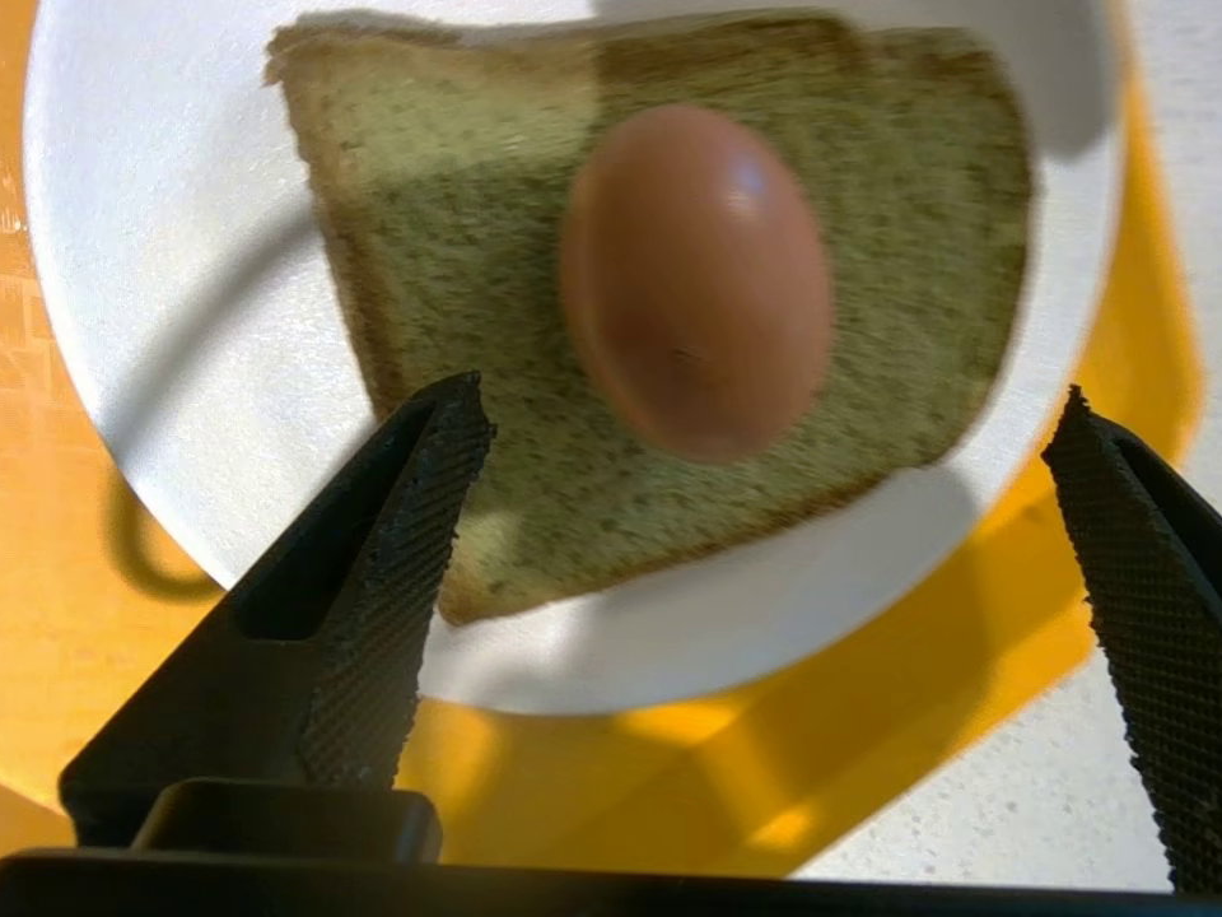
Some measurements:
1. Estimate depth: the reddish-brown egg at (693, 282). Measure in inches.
4.8 inches
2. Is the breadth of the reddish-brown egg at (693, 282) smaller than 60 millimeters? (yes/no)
yes
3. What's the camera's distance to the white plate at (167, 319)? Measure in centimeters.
13.8 centimeters
